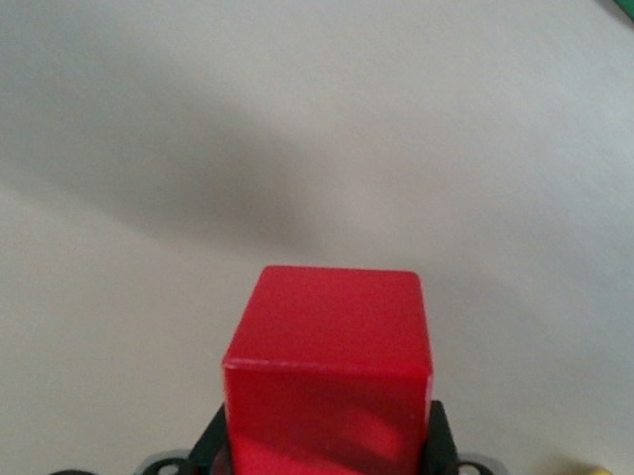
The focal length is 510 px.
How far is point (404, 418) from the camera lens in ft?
0.397

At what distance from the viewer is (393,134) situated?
9.23 inches

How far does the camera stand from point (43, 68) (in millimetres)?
243

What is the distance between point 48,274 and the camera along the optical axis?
284 mm

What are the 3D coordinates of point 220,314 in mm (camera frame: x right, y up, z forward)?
(-51, -42, 281)

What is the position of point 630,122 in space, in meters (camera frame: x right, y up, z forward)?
(0.141, 0.052, 0.219)

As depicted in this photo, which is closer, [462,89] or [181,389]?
[462,89]

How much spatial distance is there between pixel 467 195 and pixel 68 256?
20.7 centimetres

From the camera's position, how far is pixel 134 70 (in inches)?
9.39

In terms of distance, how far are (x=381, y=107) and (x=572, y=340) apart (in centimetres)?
16.0

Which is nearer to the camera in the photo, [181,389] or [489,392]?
[489,392]

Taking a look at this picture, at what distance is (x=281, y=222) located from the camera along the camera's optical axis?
25.7cm

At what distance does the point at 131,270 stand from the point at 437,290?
0.160 metres

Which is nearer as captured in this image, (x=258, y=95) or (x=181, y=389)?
(x=258, y=95)

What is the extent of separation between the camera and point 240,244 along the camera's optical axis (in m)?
0.264

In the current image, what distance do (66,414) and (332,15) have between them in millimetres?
275

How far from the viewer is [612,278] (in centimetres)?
24.7

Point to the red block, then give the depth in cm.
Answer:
(323, 388), 12.0 cm
